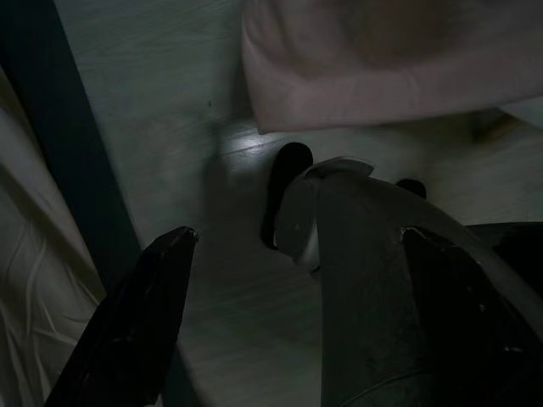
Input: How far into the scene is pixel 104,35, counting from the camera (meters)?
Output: 0.555 m
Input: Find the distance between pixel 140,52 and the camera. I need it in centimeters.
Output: 56.5 cm
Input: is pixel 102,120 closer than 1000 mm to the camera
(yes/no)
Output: yes
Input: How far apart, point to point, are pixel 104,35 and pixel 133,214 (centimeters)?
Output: 29.6 cm
